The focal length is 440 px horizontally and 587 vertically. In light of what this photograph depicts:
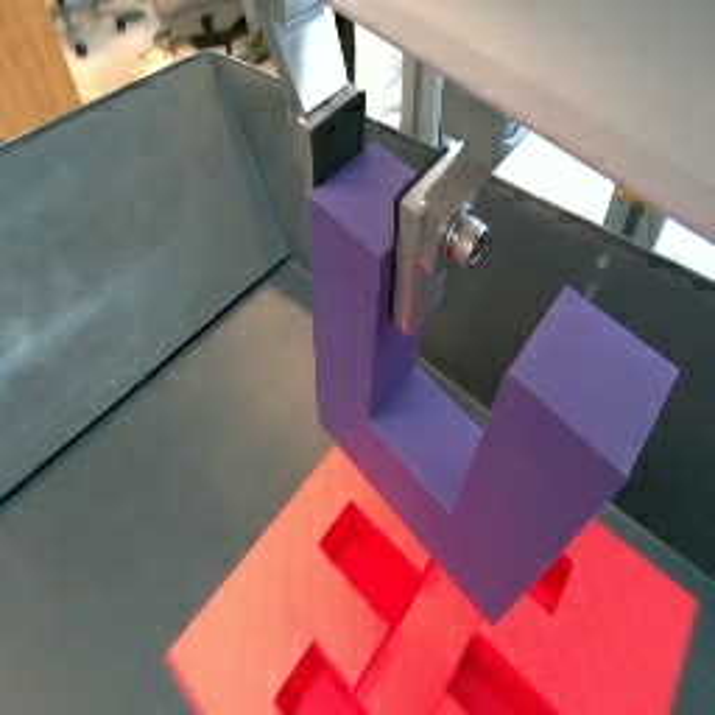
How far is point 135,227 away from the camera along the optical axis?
0.457 metres

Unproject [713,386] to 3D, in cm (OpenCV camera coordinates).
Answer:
(24.1, 1.5, 28.6)

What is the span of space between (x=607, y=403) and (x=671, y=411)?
0.268 metres

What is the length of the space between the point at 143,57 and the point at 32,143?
2.766 metres

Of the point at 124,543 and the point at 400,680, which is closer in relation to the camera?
the point at 400,680

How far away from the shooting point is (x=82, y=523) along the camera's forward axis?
36.6cm

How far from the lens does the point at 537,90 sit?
0.066 metres

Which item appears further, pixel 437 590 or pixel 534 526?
pixel 437 590

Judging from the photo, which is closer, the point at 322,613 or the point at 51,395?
the point at 322,613

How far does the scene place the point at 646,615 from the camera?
0.260 metres

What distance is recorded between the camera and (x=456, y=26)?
7.1 cm

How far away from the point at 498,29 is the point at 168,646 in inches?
13.78

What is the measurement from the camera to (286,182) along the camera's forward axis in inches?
20.03

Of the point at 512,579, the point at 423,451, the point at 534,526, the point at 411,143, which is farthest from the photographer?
the point at 411,143

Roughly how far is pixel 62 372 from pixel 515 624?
414 millimetres

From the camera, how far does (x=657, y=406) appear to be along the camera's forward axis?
0.332 ft

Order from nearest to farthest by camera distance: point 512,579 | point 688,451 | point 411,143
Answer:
point 512,579 < point 688,451 < point 411,143

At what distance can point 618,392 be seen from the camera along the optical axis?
0.339ft

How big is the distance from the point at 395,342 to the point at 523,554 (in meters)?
0.067

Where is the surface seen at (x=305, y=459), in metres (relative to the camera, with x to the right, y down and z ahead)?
(-0.039, 0.069, 0.391)

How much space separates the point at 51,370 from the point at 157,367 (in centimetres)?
9.3

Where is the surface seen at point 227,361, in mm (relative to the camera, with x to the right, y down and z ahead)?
(-128, 4, 456)

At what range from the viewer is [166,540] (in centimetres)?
35.6
